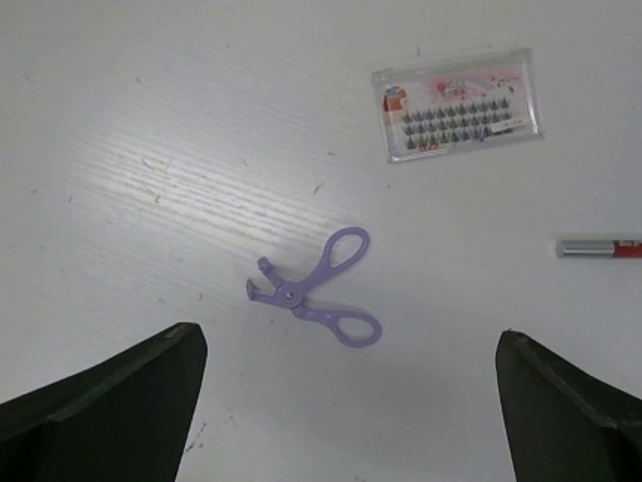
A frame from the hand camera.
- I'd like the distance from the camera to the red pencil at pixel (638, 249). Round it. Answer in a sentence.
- The photo places the red pencil at pixel (638, 249) at a depth of 42 centimetres.
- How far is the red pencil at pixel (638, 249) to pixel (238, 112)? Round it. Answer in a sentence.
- The segment joining the red pencil at pixel (638, 249) and pixel (238, 112) has a length of 31 centimetres.
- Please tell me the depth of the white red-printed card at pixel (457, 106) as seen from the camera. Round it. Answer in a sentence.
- From where the picture was taken, the white red-printed card at pixel (457, 106) is about 42 centimetres away.
